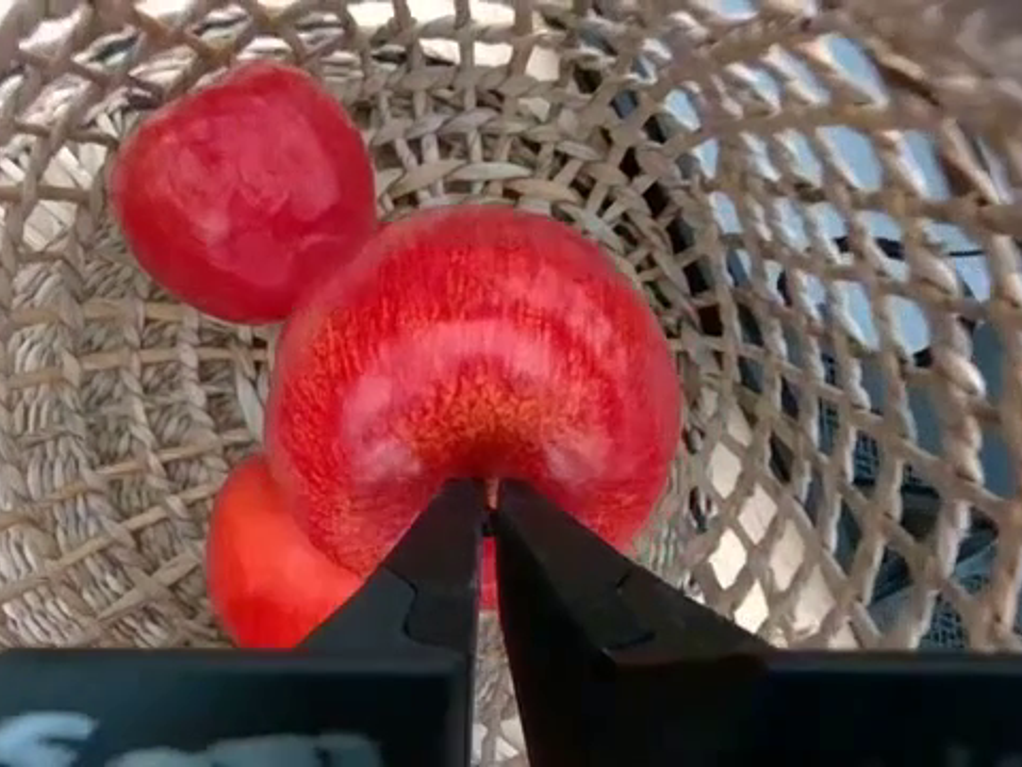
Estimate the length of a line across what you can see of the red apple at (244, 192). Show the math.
True size ~ 7.6 cm
Opposite edges: (150, 274), (342, 108)
Size in the image = sqrt((342 - 150)**2 + (274 - 108)**2) = 254 px
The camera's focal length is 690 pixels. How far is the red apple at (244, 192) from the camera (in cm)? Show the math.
Depth = focal length * true size / size in the image = 690 * 7.6 / 254 = 20.6 cm
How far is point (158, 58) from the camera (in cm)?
22.4
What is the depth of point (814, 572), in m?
0.23
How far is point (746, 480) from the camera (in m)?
0.27
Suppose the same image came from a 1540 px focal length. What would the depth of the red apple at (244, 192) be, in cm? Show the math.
Depth = focal length * true size / size in the image = 1540 * 7.6 / 254 = 46.1 cm
